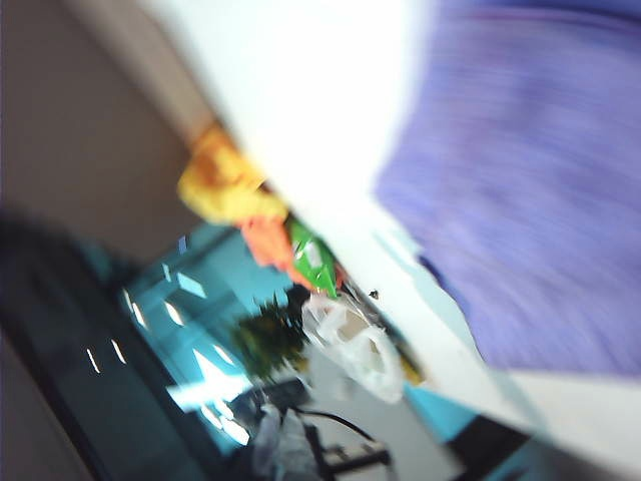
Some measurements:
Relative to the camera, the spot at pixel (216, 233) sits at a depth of 4.19 m.
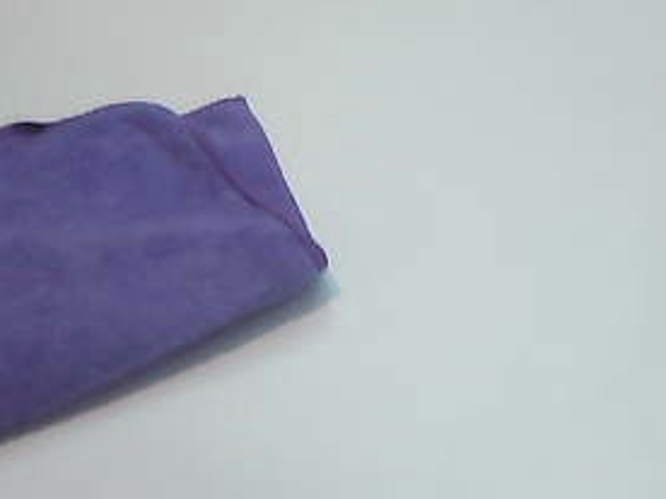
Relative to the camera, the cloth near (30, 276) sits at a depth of 0.39 m.
